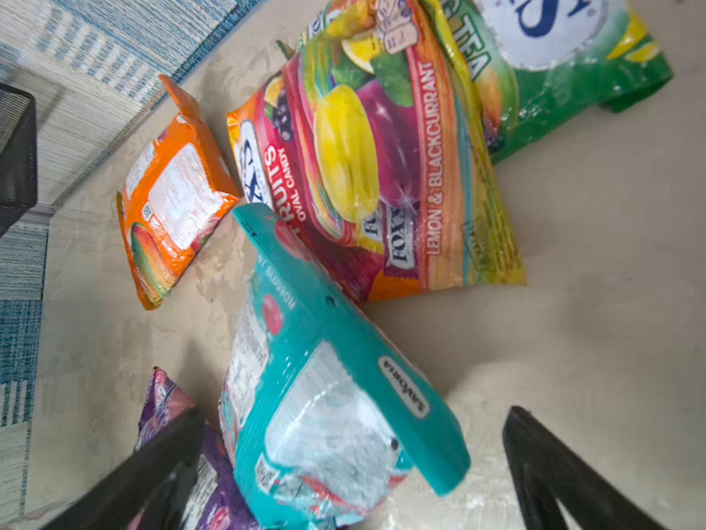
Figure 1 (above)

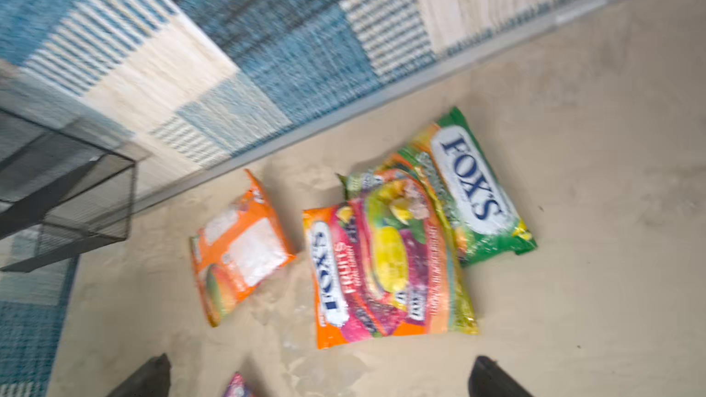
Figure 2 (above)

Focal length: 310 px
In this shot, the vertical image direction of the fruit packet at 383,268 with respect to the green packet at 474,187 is down.
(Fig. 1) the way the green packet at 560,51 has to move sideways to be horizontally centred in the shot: left.
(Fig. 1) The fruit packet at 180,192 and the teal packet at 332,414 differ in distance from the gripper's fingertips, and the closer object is the teal packet.
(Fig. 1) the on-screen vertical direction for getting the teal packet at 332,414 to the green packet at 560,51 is up
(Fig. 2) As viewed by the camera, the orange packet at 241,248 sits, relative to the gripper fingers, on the left.
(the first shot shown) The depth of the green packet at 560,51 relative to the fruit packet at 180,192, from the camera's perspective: closer.
